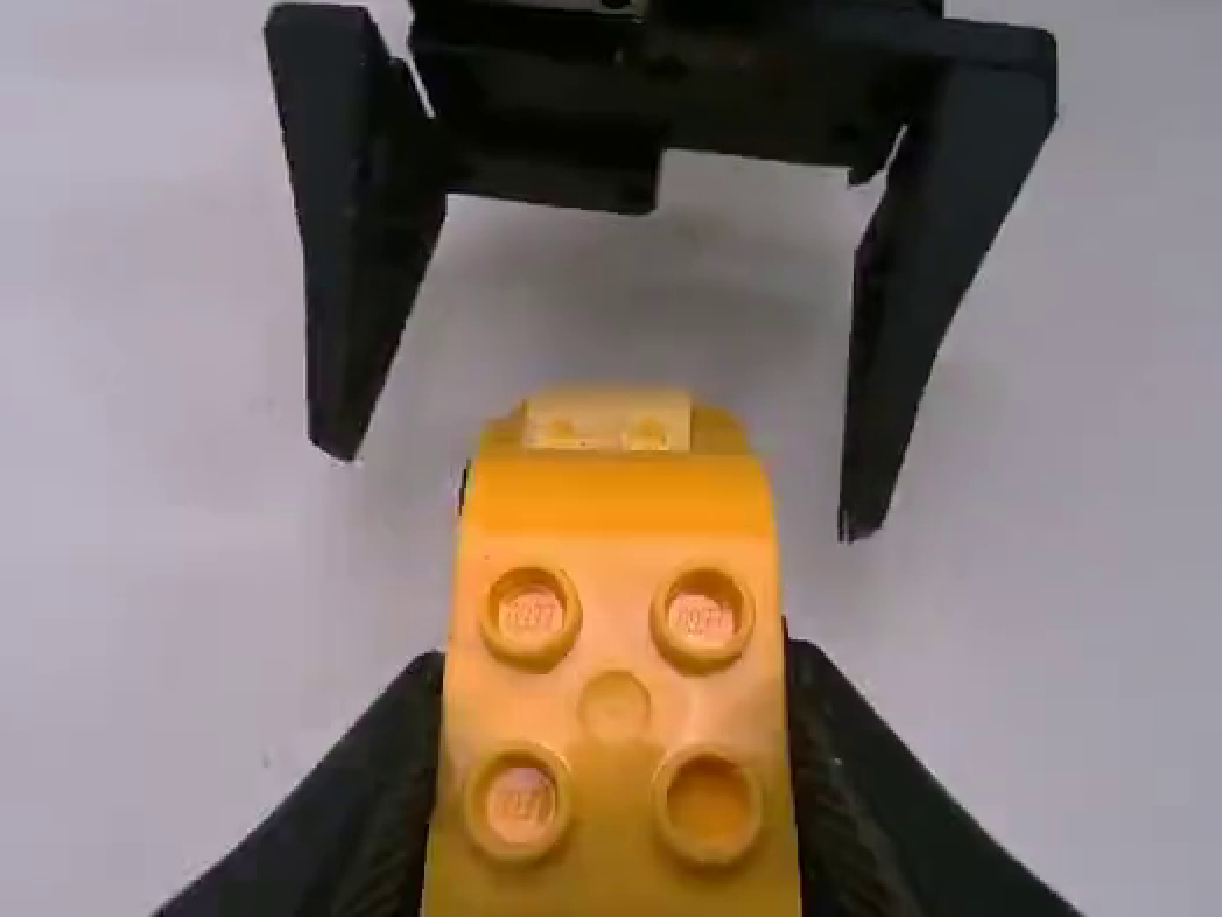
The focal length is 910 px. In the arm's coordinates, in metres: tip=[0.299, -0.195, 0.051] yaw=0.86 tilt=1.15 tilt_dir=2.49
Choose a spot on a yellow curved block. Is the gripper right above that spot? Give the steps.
Yellow curved block: pixel (616, 663)
Going straight down, the gripper lands at: (616, 696)
Gap right in the image ~ 0.001 m
Gap up in the image ~ 0.001 m
Image right, in the arm's axes = (cos(yaw), sin(yaw)) = (cos(0.86), sin(0.86)) = (0.652, 0.758)
Image up, in the arm's axes = (-sin(yaw), cos(yaw)) = (-0.758, 0.652)
Move = gap right * image right + gap up * image up = 0.001 * (0.652, 0.758) + 0.001 * (-0.758, 0.652) = (0.000, 0.001) m
Goal = tip + move = (0.299, -0.195) + (0.000, 0.001) = (0.299, -0.194) m
Distance to move = sqrt(0.000**2 + 0.001**2) = 0.001 m
Lined up (within 0.02 m)? 0.001 < 0.02, so yes
